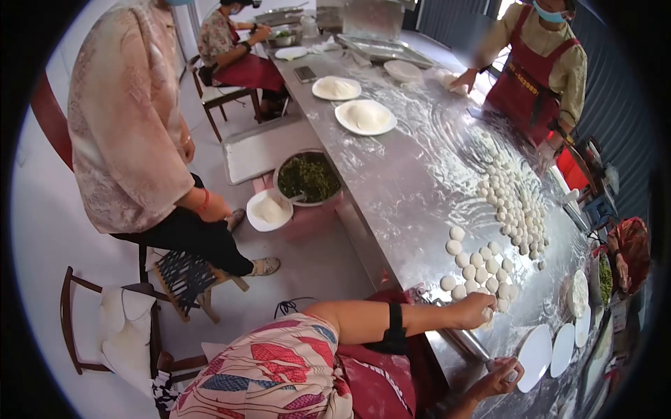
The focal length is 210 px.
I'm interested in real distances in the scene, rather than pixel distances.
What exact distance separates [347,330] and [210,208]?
1.250ft

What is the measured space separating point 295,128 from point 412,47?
10.201 ft

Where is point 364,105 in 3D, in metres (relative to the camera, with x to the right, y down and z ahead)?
(0.080, -0.353, 0.614)

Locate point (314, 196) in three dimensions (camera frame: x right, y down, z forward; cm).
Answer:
(-9.2, -7.4, 81.3)

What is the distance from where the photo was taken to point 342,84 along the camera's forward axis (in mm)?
665

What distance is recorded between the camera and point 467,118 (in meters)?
0.696

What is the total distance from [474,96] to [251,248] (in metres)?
1.432

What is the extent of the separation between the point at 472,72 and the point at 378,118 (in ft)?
1.840

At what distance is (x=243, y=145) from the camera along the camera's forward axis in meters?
0.932

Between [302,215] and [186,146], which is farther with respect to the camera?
[302,215]

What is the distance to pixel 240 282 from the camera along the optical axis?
92.0cm

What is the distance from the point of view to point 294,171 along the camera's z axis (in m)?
0.848

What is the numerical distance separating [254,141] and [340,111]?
537mm

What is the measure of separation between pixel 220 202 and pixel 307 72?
66.0 centimetres

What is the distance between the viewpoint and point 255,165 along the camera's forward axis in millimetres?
882

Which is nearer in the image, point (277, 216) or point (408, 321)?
point (408, 321)

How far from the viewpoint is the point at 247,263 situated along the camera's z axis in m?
0.887

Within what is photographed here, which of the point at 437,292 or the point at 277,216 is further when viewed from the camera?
the point at 277,216

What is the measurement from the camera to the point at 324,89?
2.162 feet

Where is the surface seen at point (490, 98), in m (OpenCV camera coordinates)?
(0.763, -0.591, 0.753)

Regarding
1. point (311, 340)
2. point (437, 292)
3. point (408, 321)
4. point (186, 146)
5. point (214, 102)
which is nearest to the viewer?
point (311, 340)

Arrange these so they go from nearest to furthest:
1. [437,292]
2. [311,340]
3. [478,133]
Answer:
[311,340]
[437,292]
[478,133]

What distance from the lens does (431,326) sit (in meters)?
0.298
